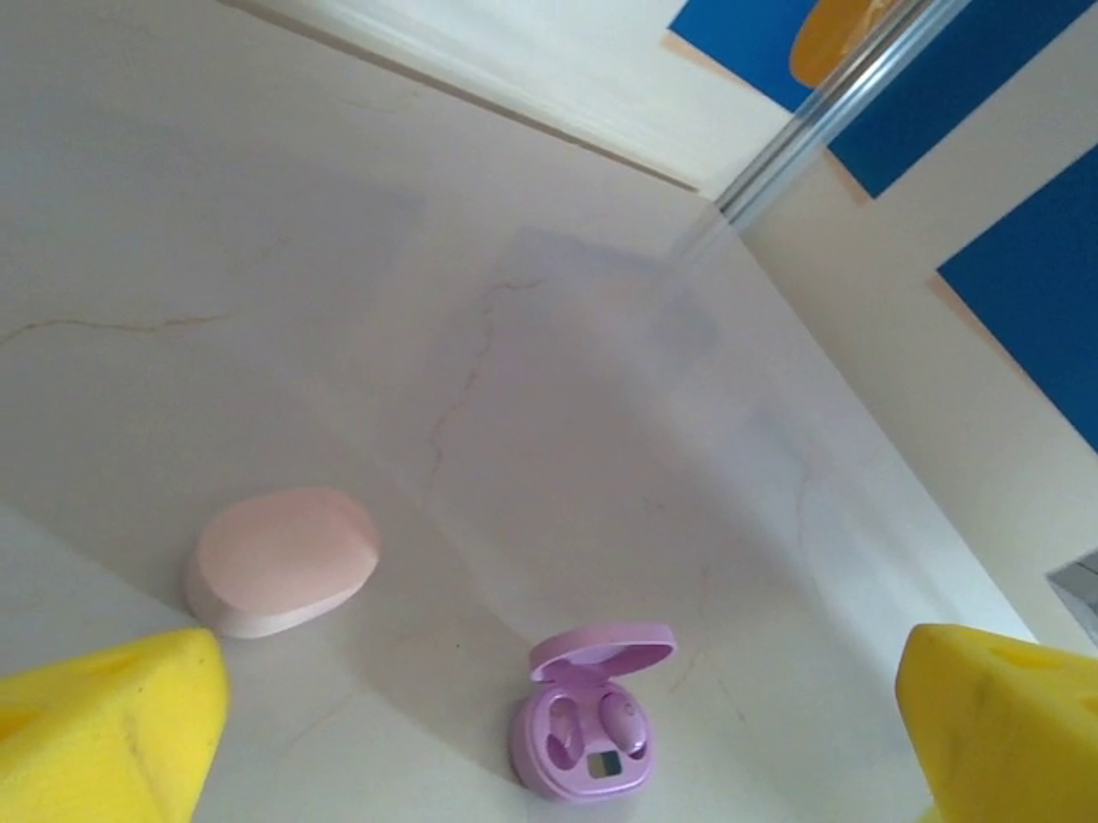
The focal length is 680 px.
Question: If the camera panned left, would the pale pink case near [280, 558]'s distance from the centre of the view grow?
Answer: no

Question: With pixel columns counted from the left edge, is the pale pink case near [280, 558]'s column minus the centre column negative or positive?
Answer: negative

